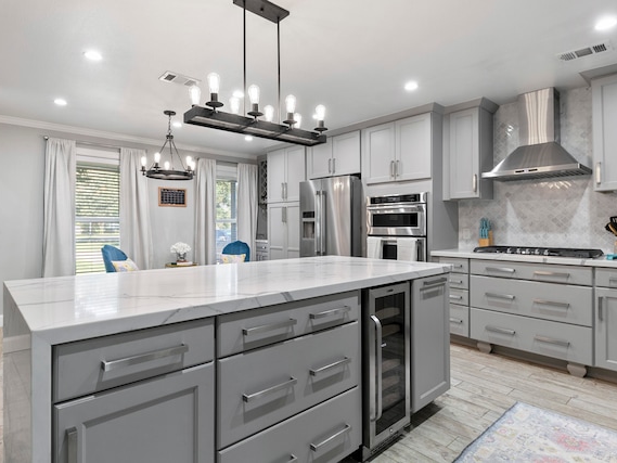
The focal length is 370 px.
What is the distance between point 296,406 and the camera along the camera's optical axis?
1.50 metres

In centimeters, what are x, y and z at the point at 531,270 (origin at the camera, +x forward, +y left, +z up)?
(321, -192, -34)

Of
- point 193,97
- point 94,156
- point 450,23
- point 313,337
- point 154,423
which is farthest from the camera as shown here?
point 94,156

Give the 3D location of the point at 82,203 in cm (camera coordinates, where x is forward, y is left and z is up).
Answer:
(487, 306, 38)

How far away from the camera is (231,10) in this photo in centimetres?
224

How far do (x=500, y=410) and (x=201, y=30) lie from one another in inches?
126

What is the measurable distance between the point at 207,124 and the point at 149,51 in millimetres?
1134

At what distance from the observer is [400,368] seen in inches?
78.6

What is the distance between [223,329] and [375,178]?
3.54 m

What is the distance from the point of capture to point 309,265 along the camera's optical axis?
2449 mm

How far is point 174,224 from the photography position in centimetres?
566

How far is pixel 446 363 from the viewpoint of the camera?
2387 mm

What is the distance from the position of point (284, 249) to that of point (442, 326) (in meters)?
3.63

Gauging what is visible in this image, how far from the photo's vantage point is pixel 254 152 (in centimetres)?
642

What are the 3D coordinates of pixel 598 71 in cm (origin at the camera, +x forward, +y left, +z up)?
(308, -238, 132)

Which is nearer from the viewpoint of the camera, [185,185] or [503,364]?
[503,364]

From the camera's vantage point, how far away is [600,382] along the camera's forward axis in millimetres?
2911

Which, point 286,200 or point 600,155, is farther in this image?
point 286,200

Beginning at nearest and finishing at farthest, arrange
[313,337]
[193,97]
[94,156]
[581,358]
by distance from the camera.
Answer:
1. [313,337]
2. [193,97]
3. [581,358]
4. [94,156]

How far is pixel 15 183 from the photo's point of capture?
4.39 meters

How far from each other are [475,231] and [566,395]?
1.95 meters

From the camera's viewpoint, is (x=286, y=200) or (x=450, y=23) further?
(x=286, y=200)

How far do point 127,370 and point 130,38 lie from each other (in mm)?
2414
